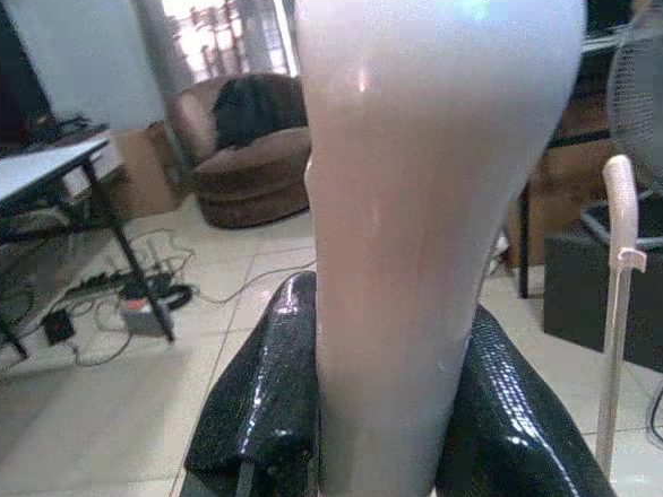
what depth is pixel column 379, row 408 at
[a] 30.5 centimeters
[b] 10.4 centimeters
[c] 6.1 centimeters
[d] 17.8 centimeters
c
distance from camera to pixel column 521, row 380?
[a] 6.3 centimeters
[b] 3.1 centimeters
a
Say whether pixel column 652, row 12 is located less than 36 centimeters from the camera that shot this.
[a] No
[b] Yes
a
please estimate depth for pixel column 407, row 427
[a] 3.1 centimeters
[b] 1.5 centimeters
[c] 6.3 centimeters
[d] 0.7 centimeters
c
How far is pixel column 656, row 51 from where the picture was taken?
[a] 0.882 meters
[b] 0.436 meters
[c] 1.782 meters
a
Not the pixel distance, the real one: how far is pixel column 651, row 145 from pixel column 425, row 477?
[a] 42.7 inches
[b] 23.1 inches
a
